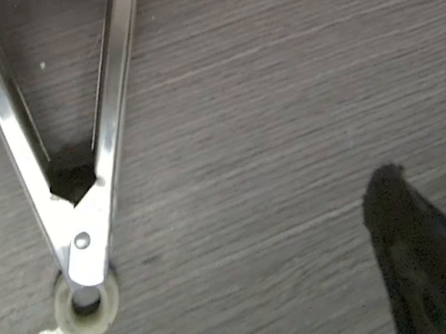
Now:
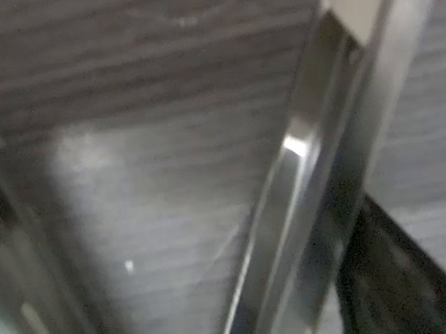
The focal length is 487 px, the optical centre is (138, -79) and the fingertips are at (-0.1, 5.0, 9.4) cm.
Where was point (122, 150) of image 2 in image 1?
out of view
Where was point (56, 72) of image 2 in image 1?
out of view
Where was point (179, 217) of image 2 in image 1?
[68, 30]
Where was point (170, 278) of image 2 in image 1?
[66, 72]
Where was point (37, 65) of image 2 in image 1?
out of view
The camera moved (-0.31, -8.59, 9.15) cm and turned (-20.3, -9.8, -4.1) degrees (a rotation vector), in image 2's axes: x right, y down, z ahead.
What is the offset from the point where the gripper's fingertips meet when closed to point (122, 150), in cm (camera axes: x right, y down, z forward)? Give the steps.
In image 1: out of view, so can't triangulate
Depth: about 9.5 cm
Right of the camera: about -0.3 cm
Down from the camera: about 4.2 cm
Offset = (right, down, depth) - fingertips = (-0.3, 4.2, 9.5) - (-0.1, 5.0, 9.4) = (-0.2, -0.8, 0.1) cm
Between the fingers? yes
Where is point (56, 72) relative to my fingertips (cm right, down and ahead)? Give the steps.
In image 1: out of view, so can't triangulate
Depth: about 9.0 cm
Right of the camera: about -1.5 cm
Down from the camera: about 2.6 cm
Offset = (right, down, depth) - fingertips = (-1.5, 2.6, 9.0) - (-0.1, 5.0, 9.4) = (-1.4, -2.4, -0.4) cm
Between the fingers? no
